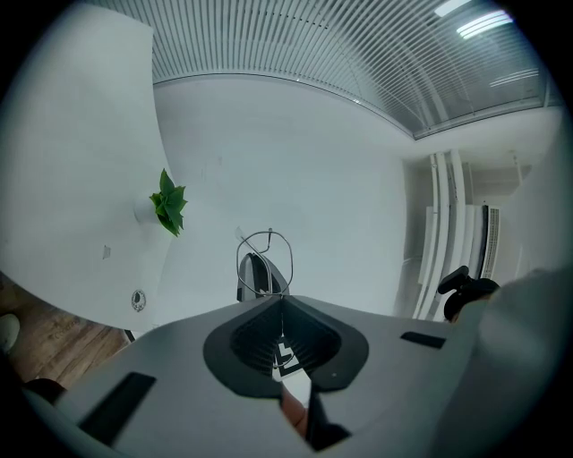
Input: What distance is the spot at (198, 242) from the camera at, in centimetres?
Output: 57.0 centimetres
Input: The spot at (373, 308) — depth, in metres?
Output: 0.952 metres
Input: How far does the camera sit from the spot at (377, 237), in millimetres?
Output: 871 millimetres
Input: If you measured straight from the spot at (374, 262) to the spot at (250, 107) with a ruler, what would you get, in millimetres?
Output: 1221 millimetres
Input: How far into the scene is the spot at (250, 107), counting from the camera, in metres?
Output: 0.487 metres
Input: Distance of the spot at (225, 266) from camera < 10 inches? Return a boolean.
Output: false
